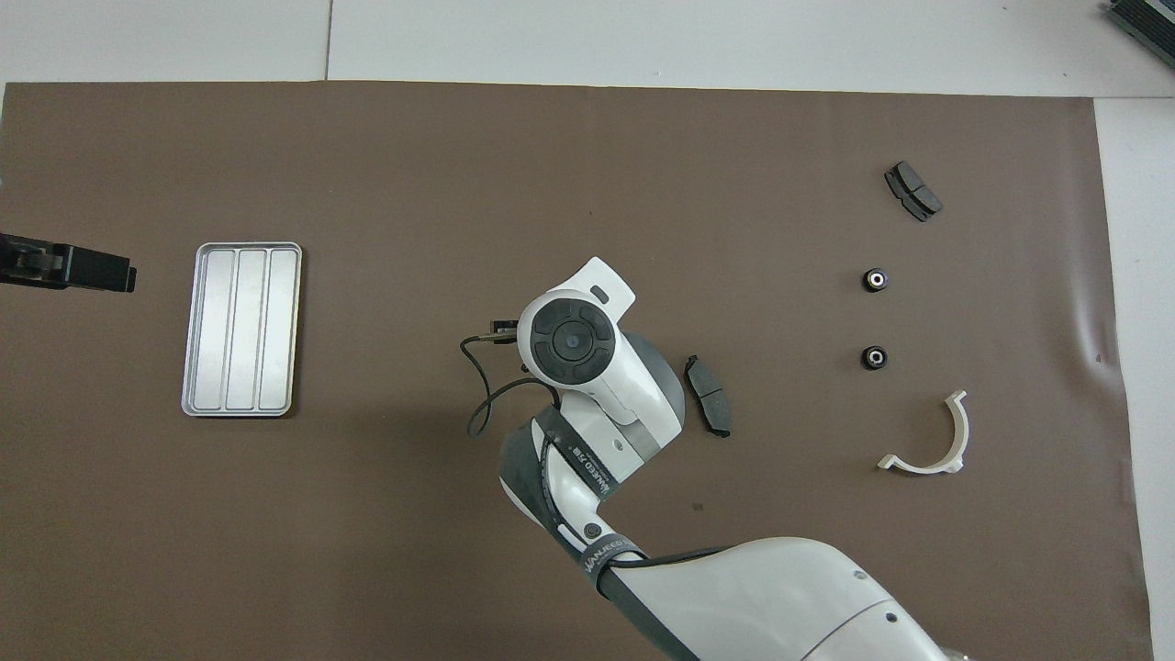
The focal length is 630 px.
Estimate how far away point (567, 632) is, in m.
0.822
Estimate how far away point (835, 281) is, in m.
0.893
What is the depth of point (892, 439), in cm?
86.0
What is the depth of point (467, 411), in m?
0.852
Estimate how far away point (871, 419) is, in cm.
86.3
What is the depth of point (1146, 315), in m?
0.892
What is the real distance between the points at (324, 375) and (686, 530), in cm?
53.6
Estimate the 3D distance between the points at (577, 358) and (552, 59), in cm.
61.1
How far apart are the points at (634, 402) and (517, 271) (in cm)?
41.1
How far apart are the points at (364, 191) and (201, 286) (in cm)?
26.2
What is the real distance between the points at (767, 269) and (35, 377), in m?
1.022
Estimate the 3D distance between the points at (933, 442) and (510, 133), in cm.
73.6
